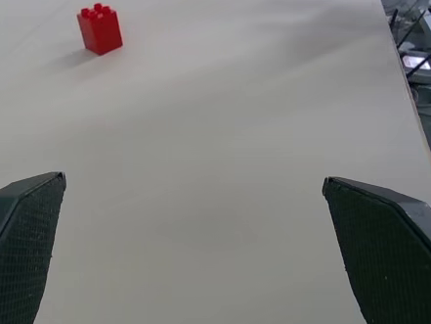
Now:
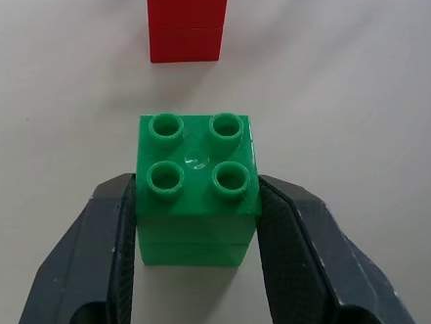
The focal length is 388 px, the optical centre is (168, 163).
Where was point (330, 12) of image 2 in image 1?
[315, 141]
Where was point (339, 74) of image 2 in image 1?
[303, 183]
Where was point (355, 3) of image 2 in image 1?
[336, 137]
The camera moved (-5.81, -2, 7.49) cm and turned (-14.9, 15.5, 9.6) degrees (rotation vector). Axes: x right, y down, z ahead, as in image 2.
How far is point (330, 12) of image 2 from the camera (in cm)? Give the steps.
Match in image 1: (315, 141)
Lens distortion: small
With the camera's turn undone = (315, 141) rotated by (14.9, -15.5, -9.6) degrees = (194, 24)
Disparity in x = 194 - 330 = -136 px
Pixels from centre = 194 - 168 = 26 px
Depth = (focal length * move right - pixels from centre * move ahead) / disparity = (388 * (-5.81) - 26 * 7.49) / (-136) = (-2254.28 - 194.74) / (-136) = -2449.02 / (-136) = 18.0 cm
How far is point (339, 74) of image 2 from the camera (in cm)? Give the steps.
Match in image 1: (303, 183)
Lens distortion: small
With the camera's turn undone = (303, 183) rotated by (14.9, -15.5, -9.6) degrees = (188, 69)
Disparity in x = 188 - 339 = -151 px
Pixels from centre = 188 - 168 = 20 px
Depth = (focal length * move right - pixels from centre * move ahead) / disparity = (388 * (-5.81) - 20 * 7.49) / (-151) = (-2254.28 - 149.8) / (-151) = -2404.08 / (-151) = 15.9 cm
